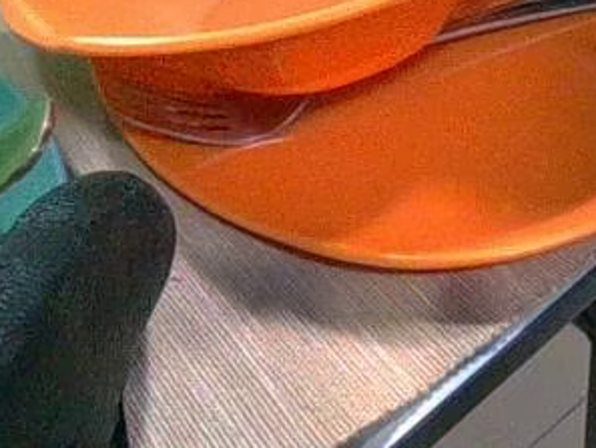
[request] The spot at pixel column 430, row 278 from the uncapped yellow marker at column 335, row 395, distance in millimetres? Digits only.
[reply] Uncapped yellow marker not found
[request] Distance, the spot at pixel column 346, row 7 to the spot at pixel column 544, row 252 in millimetres? Digits only.
[reply] 77
